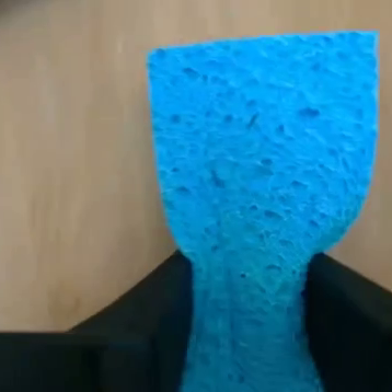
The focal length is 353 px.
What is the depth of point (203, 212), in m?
0.085
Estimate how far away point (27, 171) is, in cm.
10.4
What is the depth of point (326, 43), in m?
0.082
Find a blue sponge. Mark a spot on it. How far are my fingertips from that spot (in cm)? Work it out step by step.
Where the fingertips would meet: pixel (240, 258), depth ≈ 10.9 cm
Blue sponge: pixel (263, 164), depth ≈ 8.4 cm
Forward = object depth − fingertip depth = 8.4 − 10.9 = -2.5 cm
Right of the fingertips ≈ 0.3 cm
Down from the fingertips ≈ -2.7 cm
Distance = √(forward² + right² + down²) = √((-2.5)² + 0.3² + (-2.7)²) = 3.7 cm
